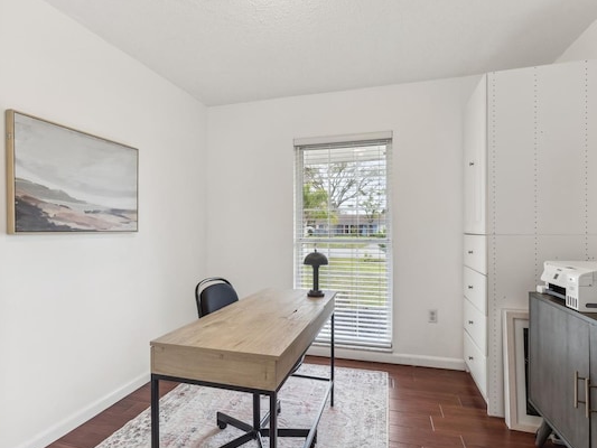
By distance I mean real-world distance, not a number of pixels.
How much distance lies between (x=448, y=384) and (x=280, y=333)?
1.94 m

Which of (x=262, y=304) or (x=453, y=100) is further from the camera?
(x=453, y=100)

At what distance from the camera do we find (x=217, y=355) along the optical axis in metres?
1.28

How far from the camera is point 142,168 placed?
2.83 metres

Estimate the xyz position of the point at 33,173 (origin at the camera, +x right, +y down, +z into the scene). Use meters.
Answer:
(-1.51, -0.29, 1.93)

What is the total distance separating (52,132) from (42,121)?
8 cm

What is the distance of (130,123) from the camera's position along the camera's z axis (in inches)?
106

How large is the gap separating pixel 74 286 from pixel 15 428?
0.81 metres

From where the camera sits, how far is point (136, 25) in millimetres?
2270

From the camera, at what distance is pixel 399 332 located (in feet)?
10.1

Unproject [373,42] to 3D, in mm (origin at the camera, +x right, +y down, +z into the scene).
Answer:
(556, -1336, 2405)

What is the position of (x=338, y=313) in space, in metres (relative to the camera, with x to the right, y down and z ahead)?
(0.42, 0.92, 3.35)

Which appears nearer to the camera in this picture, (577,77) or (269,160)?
(577,77)

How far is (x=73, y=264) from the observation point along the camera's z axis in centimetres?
222

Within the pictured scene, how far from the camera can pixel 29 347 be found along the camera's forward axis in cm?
195

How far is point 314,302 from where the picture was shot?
2.10m

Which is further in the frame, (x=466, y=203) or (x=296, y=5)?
(x=466, y=203)

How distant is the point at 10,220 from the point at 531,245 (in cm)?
313

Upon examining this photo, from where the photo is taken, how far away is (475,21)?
2.15 metres

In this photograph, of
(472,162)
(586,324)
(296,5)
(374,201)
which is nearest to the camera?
(586,324)

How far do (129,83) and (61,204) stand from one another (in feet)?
3.84

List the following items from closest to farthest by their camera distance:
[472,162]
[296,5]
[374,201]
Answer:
[296,5] → [472,162] → [374,201]

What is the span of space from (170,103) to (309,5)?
68.2 inches
